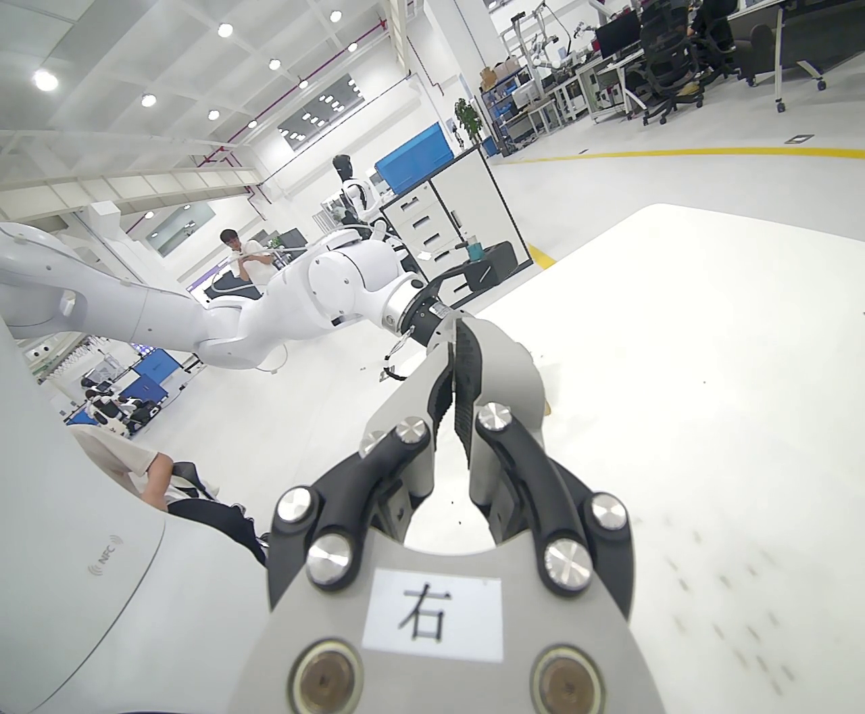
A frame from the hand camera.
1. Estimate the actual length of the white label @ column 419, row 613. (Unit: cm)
2.2
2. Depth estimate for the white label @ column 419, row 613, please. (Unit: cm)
5.1
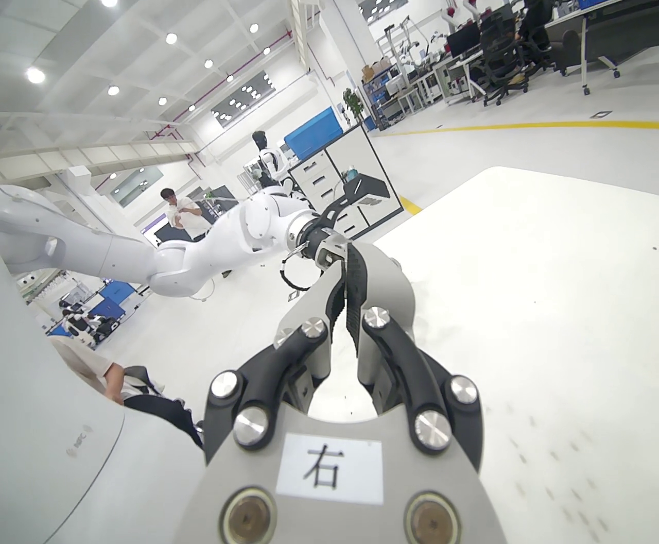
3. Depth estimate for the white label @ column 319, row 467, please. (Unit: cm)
5.1
